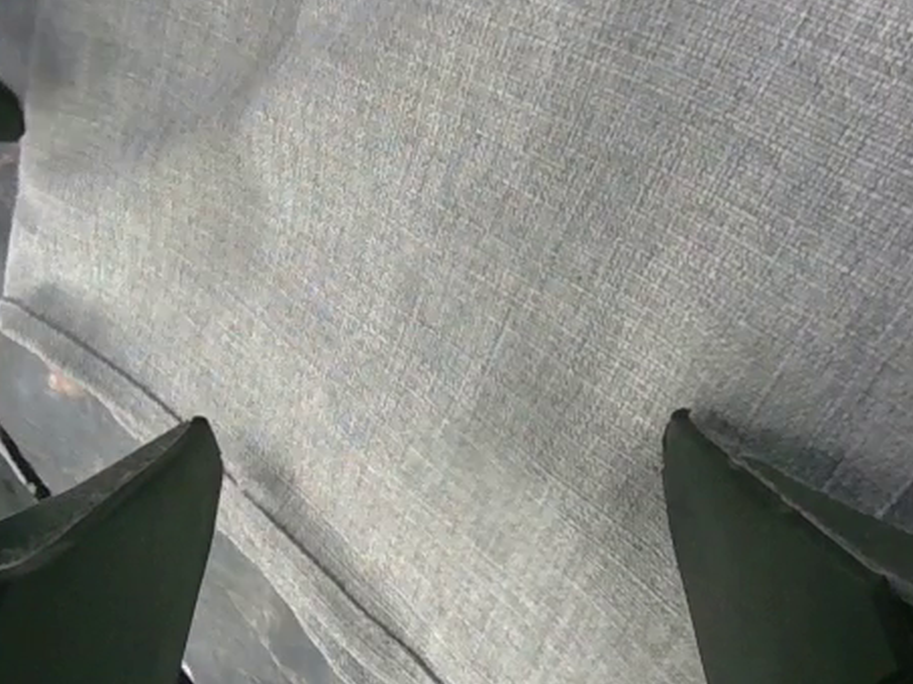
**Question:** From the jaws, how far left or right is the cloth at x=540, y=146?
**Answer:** 0.018 m right, roughly.

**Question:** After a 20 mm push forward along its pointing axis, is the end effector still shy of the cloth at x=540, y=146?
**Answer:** yes

